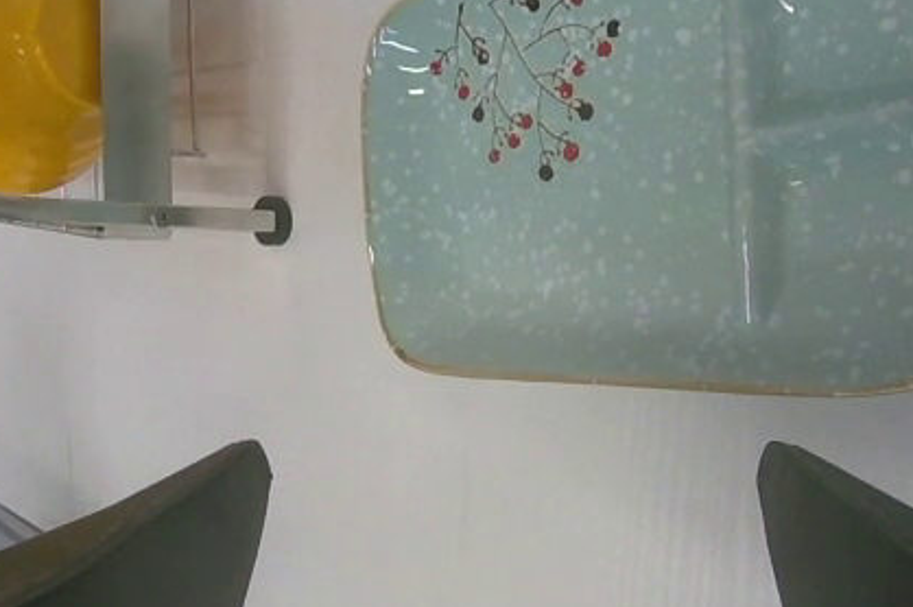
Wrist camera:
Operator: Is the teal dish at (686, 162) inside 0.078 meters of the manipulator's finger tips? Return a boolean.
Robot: false
